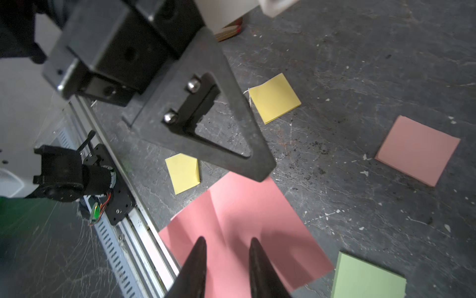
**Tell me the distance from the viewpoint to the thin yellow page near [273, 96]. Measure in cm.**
33.9 centimetres.

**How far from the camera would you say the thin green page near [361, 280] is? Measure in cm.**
23.9 centimetres.

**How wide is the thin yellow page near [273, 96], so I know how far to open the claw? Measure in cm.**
7.9 centimetres.

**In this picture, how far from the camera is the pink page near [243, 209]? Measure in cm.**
10.5 centimetres.

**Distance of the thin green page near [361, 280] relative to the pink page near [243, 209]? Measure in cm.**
26.5 centimetres.

